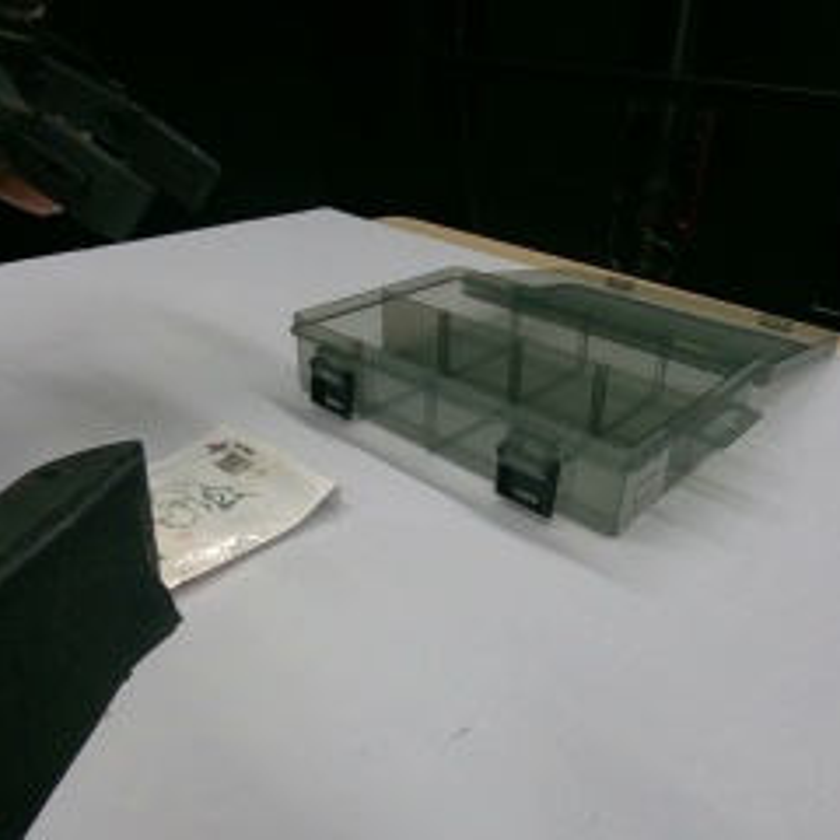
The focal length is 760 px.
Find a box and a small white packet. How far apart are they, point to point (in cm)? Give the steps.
Box: pixel (565, 383), depth ≈ 36.4 cm
Small white packet: pixel (232, 491), depth ≈ 30.9 cm
Difference across the image ≈ 15.0 cm
Depth difference = 36.4 − 30.9 = 5.5 cm
Total distance = √(difference across the image² + depth difference²) = √(15.0² + 5.5²) = 16.0 cm
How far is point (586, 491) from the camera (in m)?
0.296
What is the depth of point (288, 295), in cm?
54.1
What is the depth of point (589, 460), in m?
0.284
